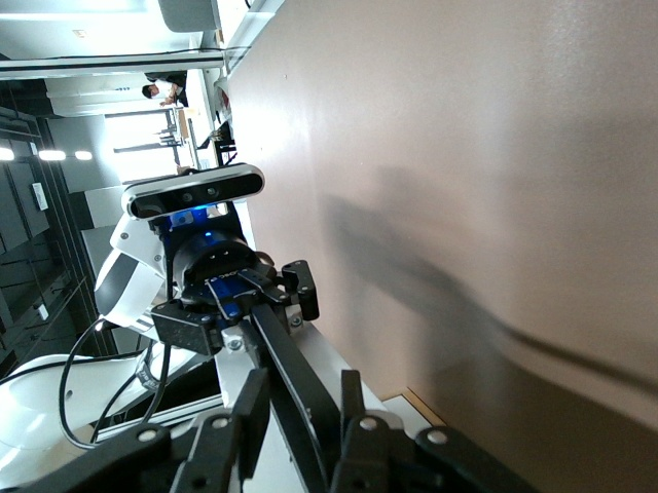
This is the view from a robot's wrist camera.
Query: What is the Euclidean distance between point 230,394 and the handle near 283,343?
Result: 4.5 cm
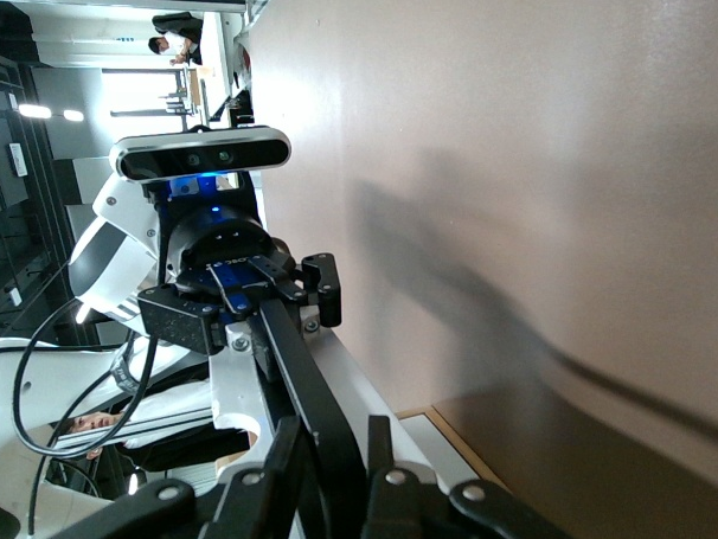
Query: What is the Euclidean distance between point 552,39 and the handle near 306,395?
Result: 22.3 cm
